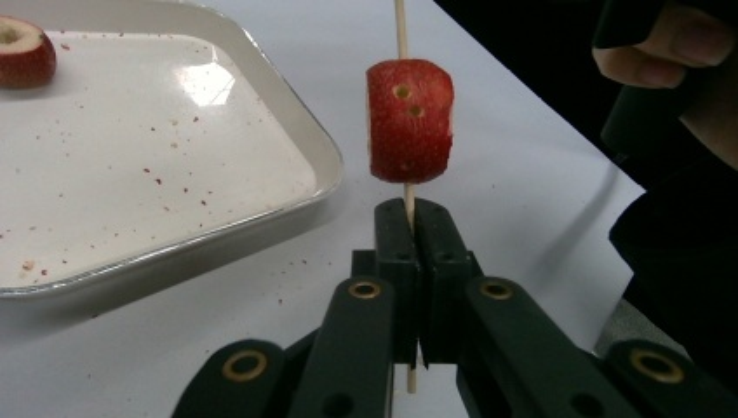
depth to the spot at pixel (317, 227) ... 7.2 inches.
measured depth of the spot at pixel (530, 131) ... 14.1 inches.
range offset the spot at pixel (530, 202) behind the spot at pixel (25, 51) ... 5.3 inches.
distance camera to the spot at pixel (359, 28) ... 13.3 inches.
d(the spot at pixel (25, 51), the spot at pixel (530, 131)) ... 14.0 inches.
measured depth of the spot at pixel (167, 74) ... 7.7 inches.
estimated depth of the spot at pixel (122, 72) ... 7.2 inches.
